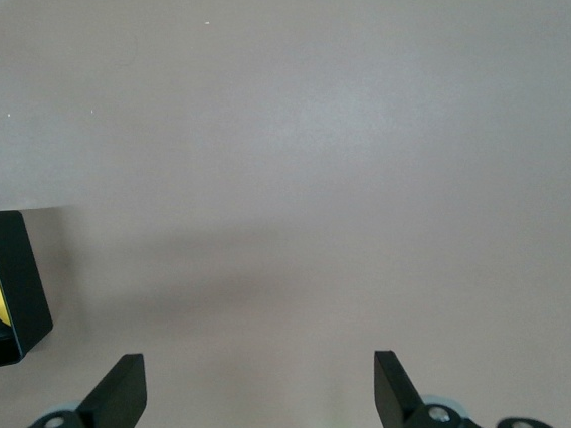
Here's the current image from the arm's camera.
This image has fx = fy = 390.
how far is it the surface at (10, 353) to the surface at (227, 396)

approx. 36.6 centimeters

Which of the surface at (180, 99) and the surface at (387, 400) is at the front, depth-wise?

the surface at (387, 400)

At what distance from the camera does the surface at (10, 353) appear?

approx. 61.7 centimeters

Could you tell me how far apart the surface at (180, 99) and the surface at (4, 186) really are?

approx. 33.6 centimeters

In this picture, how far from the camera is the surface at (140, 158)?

approx. 65.4 centimeters

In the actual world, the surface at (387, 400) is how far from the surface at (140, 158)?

approx. 61.2 centimeters

